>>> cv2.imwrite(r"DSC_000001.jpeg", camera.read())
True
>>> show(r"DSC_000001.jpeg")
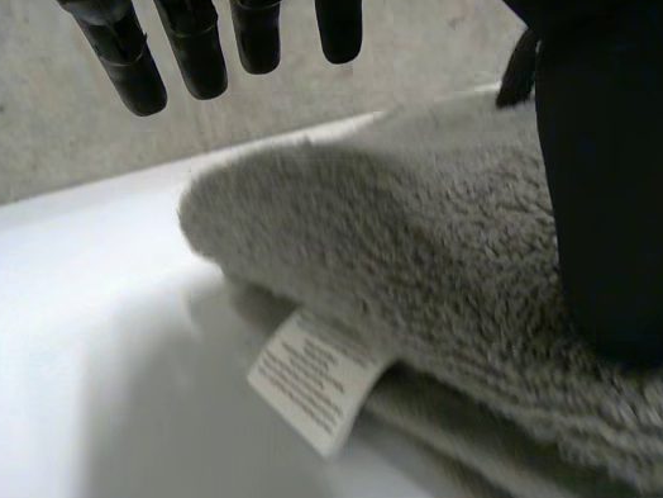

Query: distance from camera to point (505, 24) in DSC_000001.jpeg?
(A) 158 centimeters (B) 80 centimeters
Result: B
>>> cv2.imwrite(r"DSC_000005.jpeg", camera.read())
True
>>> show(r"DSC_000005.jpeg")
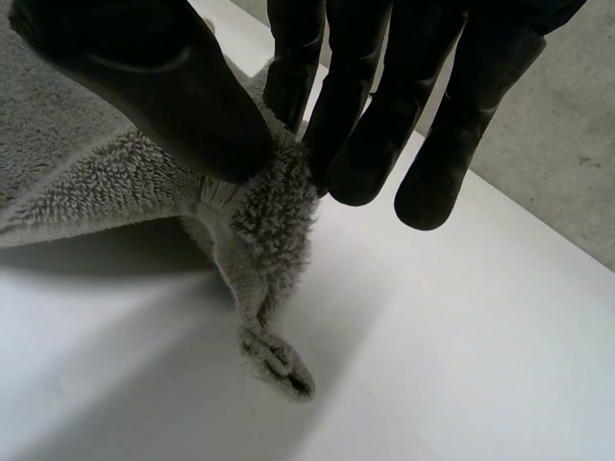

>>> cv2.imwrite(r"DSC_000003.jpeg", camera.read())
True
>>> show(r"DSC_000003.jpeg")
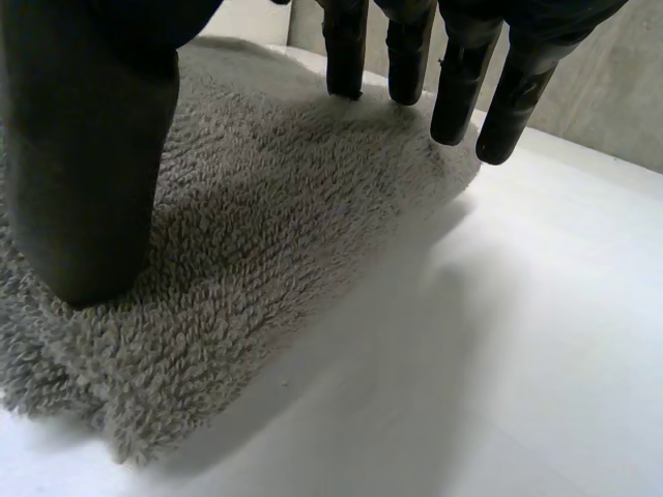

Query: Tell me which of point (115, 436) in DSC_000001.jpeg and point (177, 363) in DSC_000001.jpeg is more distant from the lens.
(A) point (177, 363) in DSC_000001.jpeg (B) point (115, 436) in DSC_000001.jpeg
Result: A
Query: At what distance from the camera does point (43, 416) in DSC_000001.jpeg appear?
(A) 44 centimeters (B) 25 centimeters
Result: B
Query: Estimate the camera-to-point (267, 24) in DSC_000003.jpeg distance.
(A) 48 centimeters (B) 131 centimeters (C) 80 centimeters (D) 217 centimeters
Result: C
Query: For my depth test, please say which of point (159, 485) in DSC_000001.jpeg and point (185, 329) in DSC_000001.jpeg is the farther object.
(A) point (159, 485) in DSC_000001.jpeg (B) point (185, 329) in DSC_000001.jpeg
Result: B
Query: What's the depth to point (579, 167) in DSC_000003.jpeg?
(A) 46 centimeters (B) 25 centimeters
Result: A
